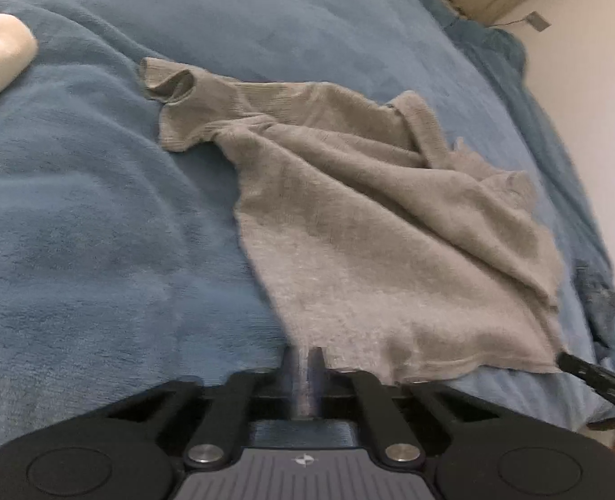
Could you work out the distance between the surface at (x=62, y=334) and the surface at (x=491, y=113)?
approximately 25.6 in
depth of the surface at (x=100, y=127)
approximately 6.3 in
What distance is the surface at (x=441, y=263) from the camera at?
approximately 9.3 in
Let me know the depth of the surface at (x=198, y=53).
approximately 9.9 in
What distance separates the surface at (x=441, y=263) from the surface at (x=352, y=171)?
approximately 3.7 in
